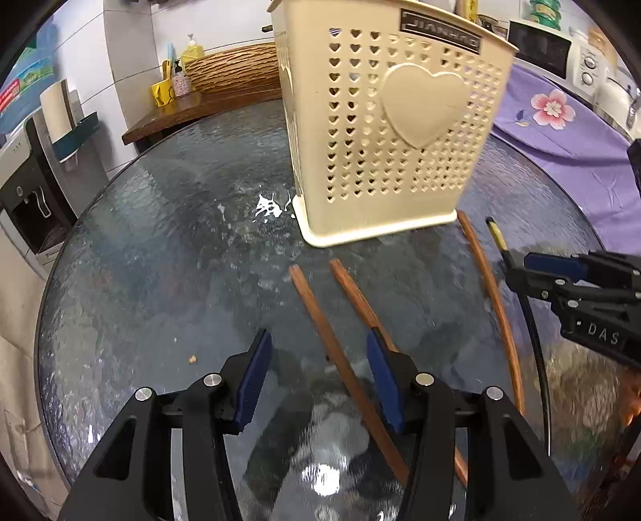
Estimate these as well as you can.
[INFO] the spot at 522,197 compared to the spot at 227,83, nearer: the spot at 522,197
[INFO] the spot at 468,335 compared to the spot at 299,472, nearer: the spot at 299,472
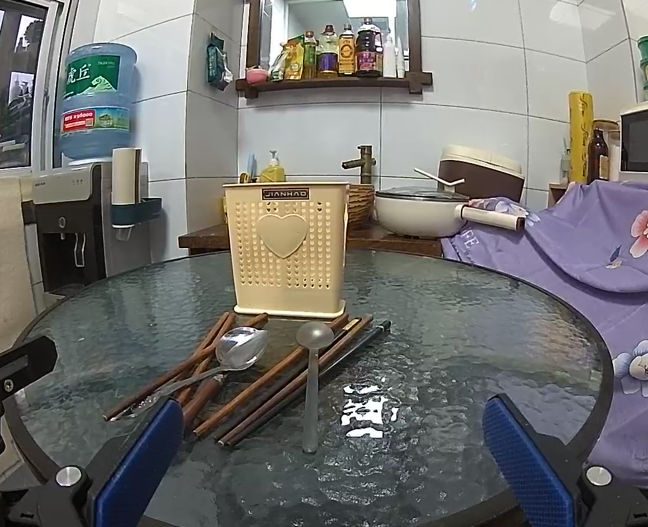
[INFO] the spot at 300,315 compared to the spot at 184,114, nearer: the spot at 300,315
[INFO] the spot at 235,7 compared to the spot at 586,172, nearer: the spot at 586,172
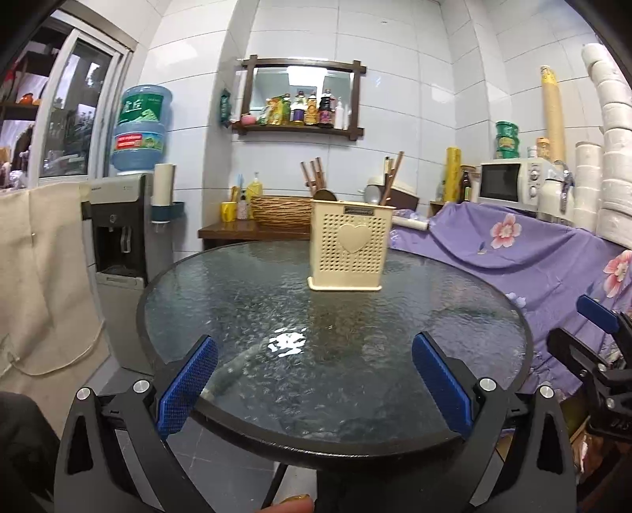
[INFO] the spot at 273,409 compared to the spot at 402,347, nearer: the spot at 273,409
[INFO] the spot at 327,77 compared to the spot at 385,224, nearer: the spot at 385,224
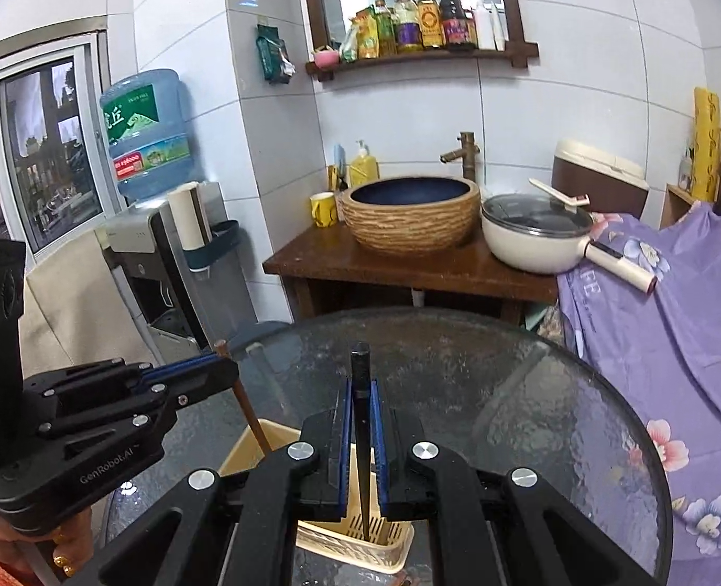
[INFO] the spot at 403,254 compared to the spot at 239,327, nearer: the spot at 403,254
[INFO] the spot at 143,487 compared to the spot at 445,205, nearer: the spot at 143,487
